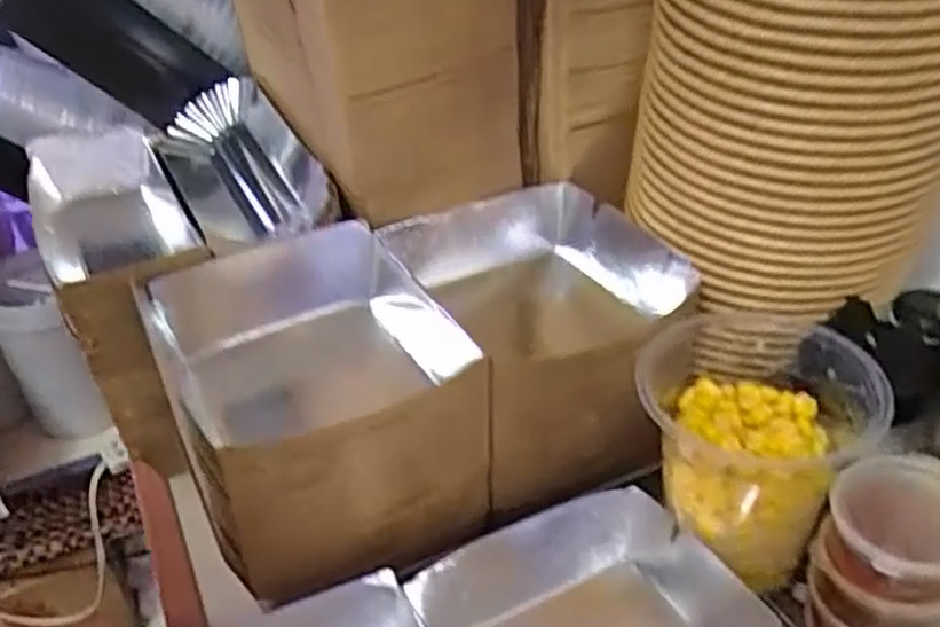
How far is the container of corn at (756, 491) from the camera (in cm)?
35.9
